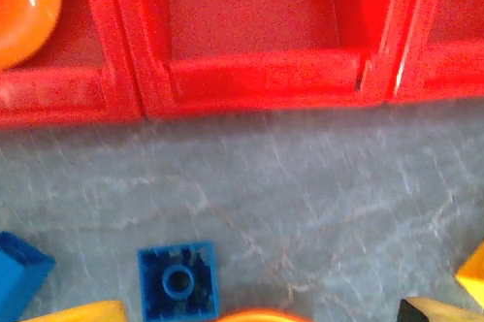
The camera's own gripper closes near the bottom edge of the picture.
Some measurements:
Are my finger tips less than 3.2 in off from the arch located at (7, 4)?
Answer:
no
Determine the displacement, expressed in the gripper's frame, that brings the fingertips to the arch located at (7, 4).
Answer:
4.9 in left, 2.7 in up and 5.2 in forward
